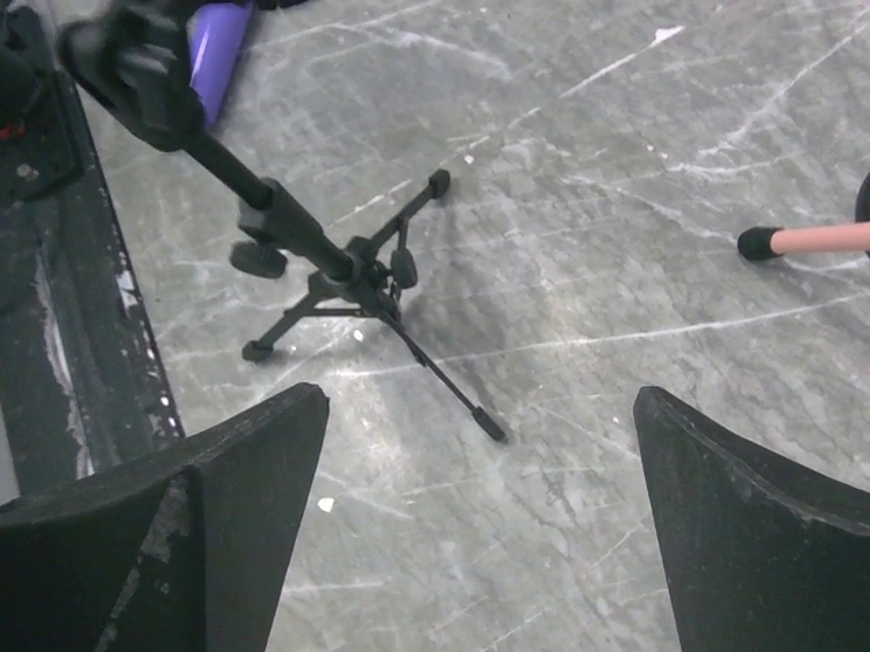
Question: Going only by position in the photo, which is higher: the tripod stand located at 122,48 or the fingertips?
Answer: The tripod stand located at 122,48.

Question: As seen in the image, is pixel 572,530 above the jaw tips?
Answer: No.

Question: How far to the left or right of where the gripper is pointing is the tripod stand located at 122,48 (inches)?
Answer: 3.7 inches to the left.

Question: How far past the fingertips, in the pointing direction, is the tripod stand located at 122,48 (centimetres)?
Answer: 7.4 centimetres.

